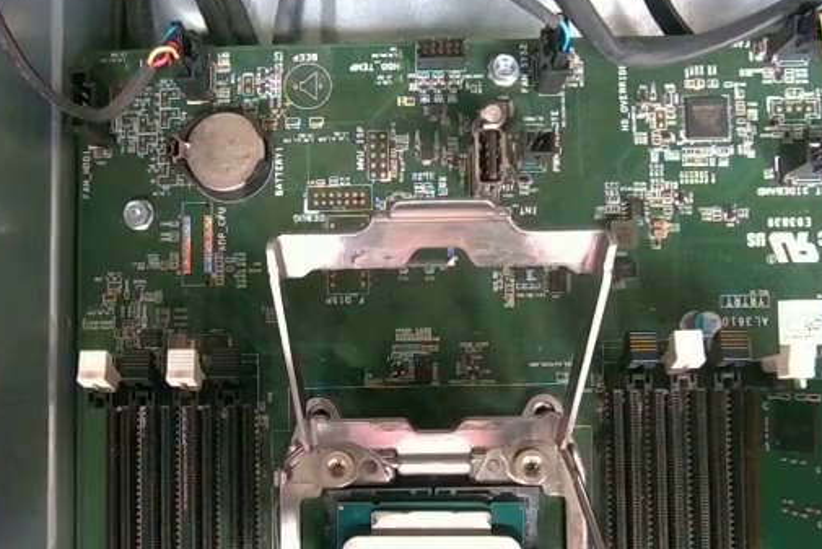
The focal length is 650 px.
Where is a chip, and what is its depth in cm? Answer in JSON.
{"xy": [705, 111], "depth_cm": 16.4}
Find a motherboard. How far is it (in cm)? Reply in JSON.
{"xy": [744, 434], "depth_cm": 15.5}
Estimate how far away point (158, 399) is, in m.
0.16
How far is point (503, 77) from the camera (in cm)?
16.4
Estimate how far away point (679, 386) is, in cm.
15.1
